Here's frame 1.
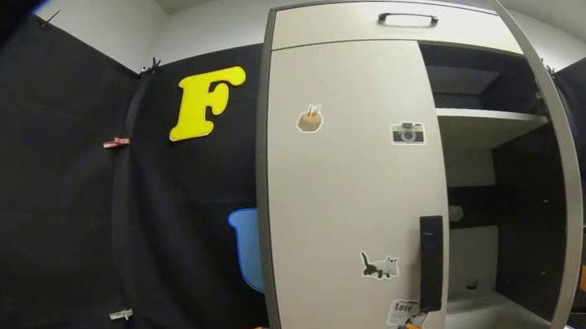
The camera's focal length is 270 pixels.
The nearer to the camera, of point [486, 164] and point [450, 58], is point [450, 58].
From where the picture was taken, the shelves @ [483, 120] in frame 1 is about 37.1 cm away.
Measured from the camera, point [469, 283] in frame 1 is 50.8 cm away.
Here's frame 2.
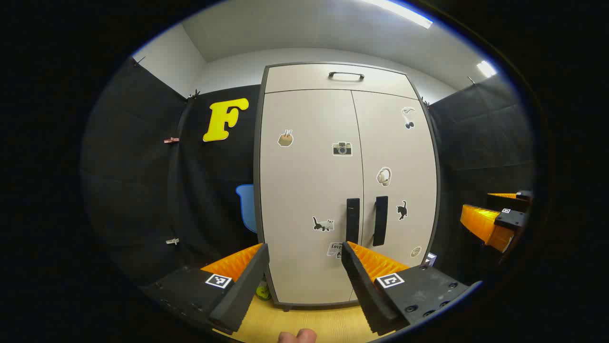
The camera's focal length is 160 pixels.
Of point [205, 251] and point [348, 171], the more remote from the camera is point [205, 251].
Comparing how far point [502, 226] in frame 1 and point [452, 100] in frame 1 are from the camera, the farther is point [452, 100] in frame 1.
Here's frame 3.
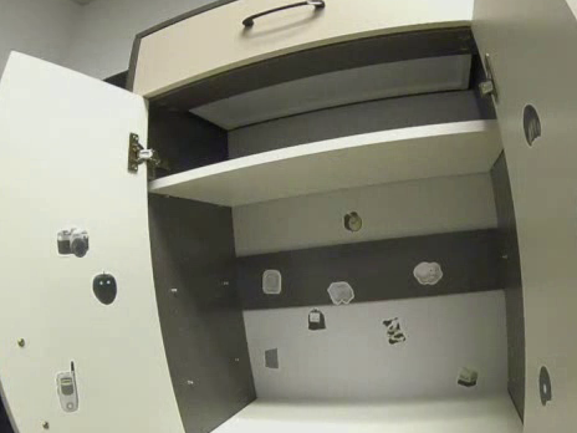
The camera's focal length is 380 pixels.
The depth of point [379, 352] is 47.2 cm.
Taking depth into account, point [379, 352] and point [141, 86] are 50.2 cm apart.
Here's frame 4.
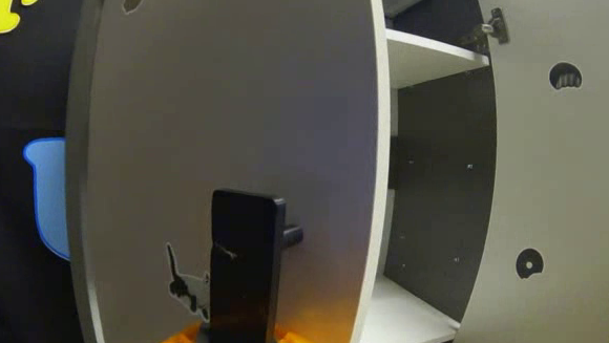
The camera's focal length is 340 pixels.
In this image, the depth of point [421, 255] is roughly 58.7 cm.
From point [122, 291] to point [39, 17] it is 69.2 cm.
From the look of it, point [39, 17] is 48.8 cm from the camera.
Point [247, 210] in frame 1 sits 75.0 cm from the camera.
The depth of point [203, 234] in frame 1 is 78.0 cm.
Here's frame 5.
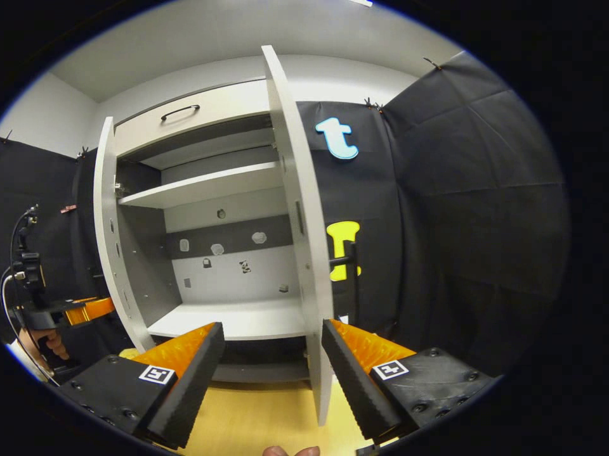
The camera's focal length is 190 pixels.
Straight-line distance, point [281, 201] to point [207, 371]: 46.9 cm.
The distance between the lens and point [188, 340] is 8.7 cm.
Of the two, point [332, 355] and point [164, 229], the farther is point [164, 229].
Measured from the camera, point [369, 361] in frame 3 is 47.4 cm away.
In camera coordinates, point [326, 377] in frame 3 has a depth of 48.8 cm.
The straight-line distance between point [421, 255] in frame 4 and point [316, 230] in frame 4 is 52.3 cm.
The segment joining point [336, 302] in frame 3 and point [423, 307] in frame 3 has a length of 11.9 cm.
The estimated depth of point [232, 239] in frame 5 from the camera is 48.3 cm.
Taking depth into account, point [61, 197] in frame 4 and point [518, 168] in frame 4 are 76.2 cm apart.
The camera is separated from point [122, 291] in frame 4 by 22.8 cm.
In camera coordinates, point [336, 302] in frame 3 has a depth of 49.8 cm.
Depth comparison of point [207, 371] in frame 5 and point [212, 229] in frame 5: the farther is point [212, 229] in frame 5.
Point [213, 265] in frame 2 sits 8.1 cm from the camera.
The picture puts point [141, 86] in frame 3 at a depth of 38.8 cm.
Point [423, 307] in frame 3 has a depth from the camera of 46.1 cm.
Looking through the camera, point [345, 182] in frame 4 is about 12.9 cm away.
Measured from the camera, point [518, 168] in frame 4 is 36.8 cm away.
